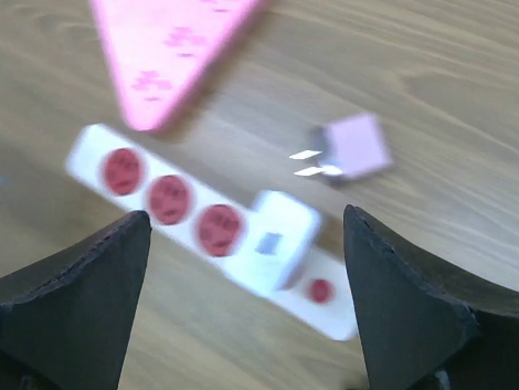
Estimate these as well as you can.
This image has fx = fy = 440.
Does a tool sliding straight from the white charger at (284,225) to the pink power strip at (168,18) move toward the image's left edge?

yes

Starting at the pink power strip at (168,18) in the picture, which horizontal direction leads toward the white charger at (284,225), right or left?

right

